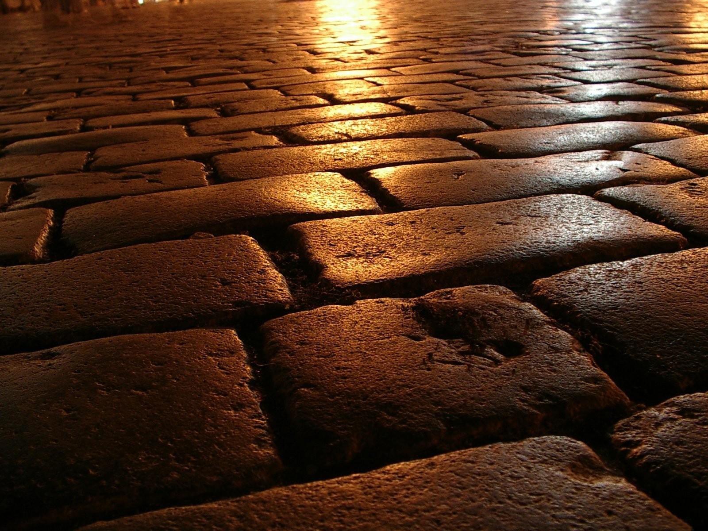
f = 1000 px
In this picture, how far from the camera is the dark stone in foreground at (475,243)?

58.5 cm

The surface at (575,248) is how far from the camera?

57.6 cm

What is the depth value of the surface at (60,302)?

54.5 cm

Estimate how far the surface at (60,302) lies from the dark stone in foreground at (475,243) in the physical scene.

23.6 cm

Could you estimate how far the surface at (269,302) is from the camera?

53.5 cm

